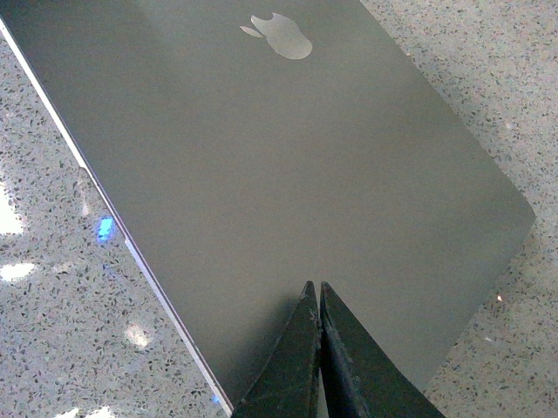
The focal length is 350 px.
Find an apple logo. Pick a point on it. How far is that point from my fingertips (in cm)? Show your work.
Where the fingertips would meet: pixel (306, 291), depth ≈ 10.0 cm
Apple logo: pixel (283, 35), depth ≈ 15.2 cm
Ahead = object depth - fingertip depth = 15.2 - 10.0 = 5.2 cm
Right of the fingertips ≈ -0.6 cm
Down from the fingertips ≈ -10.1 cm
Total distance = sqrt(ahead^2 + right^2 + down^2) = sqrt(5.2^2 + (-0.6)^2 + (-10.1)^2) = 11.4 cm
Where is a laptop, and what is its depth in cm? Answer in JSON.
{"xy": [268, 148], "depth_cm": 12.3}
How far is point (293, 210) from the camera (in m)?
0.118
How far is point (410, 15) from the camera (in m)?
0.255
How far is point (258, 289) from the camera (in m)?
0.102
